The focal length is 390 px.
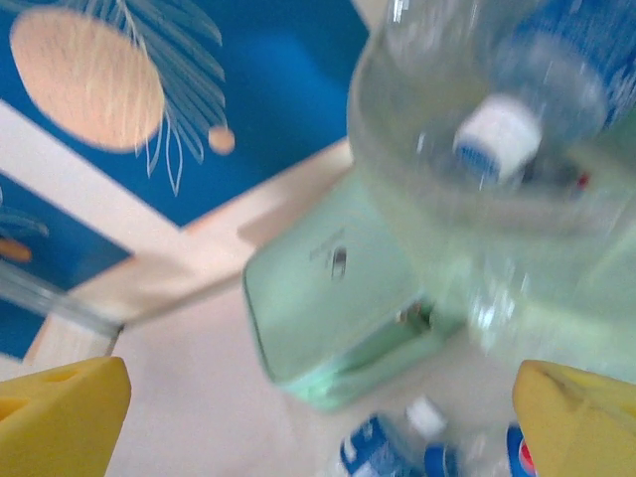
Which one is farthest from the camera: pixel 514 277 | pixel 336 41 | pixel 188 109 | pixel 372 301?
pixel 188 109

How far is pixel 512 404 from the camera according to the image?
33.3cm

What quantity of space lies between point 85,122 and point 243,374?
0.393 meters

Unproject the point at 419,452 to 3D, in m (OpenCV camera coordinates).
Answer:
(0.085, 0.176, 0.318)

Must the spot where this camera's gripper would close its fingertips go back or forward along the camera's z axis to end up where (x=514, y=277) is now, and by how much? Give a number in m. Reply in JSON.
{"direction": "forward", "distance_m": 0.044}

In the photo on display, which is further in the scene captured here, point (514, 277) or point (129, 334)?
point (129, 334)

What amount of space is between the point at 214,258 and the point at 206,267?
1.37 inches

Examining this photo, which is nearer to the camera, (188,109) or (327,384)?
(327,384)

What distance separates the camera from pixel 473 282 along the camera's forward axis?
0.489ft

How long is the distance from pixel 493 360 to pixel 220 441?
14.05 inches

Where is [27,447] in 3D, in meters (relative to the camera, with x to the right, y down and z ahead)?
(-0.047, 0.034, 0.064)

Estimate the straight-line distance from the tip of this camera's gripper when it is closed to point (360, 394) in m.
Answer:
0.350

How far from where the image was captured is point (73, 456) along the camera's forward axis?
75 mm

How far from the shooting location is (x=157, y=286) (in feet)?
2.541

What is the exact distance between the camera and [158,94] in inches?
18.09

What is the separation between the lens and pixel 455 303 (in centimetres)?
16.1

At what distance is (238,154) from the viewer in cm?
52.2

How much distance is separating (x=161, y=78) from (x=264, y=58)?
0.124 m

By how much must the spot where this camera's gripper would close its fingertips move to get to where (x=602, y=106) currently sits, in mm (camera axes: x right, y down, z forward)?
(117, -88, 66)

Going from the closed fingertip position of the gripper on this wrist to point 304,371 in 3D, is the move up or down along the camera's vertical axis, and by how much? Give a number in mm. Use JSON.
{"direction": "down", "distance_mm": 93}

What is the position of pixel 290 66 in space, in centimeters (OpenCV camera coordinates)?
(-2.8, -18.8, 42.5)

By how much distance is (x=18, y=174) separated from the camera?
56.8cm

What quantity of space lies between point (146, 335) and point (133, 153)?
0.408 meters

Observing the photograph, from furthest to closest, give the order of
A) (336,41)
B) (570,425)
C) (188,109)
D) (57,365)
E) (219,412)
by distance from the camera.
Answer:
(57,365)
(219,412)
(188,109)
(336,41)
(570,425)

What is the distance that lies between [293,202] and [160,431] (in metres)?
0.401

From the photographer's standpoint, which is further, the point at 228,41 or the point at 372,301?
the point at 228,41

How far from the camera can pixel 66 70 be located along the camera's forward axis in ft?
1.448
